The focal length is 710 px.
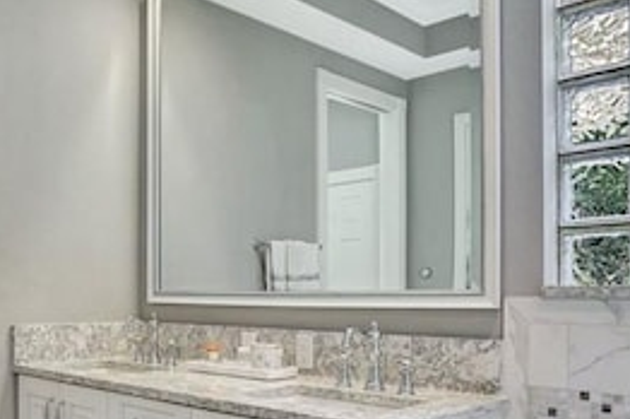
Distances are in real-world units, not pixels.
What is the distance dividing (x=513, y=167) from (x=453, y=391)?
650mm

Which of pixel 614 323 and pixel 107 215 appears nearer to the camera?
pixel 614 323

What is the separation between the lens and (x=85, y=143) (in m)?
2.93

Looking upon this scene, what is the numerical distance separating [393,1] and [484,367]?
117 centimetres

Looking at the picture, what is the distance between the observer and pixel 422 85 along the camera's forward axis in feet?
7.52

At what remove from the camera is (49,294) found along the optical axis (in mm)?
2716

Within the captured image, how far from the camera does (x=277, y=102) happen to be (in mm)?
2715

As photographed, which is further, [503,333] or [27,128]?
[27,128]

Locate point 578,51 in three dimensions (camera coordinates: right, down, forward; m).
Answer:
(0.67, -0.40, 2.10)

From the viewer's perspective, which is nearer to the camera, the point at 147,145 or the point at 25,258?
the point at 25,258

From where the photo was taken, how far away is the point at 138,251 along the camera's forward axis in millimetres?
3110

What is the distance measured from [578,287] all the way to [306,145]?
1058 millimetres

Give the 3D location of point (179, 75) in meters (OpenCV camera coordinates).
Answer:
(-0.60, -0.56, 3.07)

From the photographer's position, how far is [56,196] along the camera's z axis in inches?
110

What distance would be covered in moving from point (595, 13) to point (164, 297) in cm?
184

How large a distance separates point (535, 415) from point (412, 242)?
0.61 metres

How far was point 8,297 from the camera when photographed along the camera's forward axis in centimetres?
257

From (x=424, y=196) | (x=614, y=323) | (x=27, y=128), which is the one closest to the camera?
(x=614, y=323)

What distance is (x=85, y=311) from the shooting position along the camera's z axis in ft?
9.35

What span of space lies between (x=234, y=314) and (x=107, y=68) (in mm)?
1225

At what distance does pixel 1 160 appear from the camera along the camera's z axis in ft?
8.53

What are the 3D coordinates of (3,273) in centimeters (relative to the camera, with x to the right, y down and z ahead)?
(-120, 24, 256)

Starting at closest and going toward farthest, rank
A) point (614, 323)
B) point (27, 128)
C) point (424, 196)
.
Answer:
point (614, 323)
point (424, 196)
point (27, 128)
